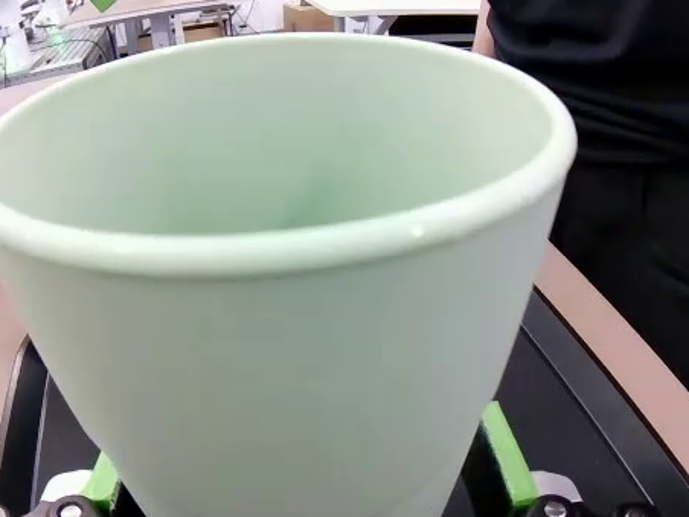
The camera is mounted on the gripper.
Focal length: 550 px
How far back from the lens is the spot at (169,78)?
It's 97 mm away.
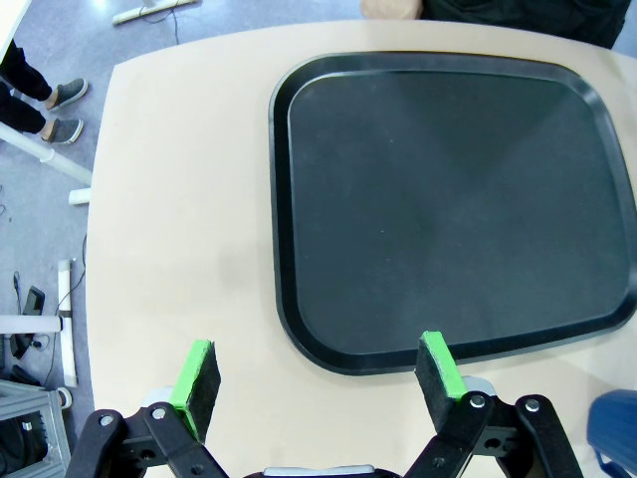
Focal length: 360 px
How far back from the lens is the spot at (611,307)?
It's 249 mm away.
